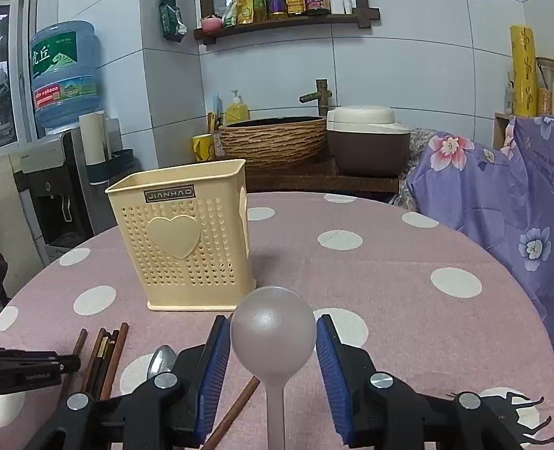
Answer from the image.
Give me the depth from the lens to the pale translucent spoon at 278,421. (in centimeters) The z-distance from the camera to the pale translucent spoon at 278,421 is 10.0 cm.
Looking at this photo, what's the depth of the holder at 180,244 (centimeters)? The distance between the lens and the holder at 180,244 is 29.5 cm.
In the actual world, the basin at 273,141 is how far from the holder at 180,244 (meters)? Measured in 3D, the distance from the basin at 273,141 to the holder at 180,244 is 0.623 m.
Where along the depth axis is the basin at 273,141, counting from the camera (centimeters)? From where the picture was taken, the basin at 273,141 is about 85.4 cm away.
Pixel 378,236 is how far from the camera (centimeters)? Seen from the camera, pixel 378,236 lies at a depth of 46.4 cm.
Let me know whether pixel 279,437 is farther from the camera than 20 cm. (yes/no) No.
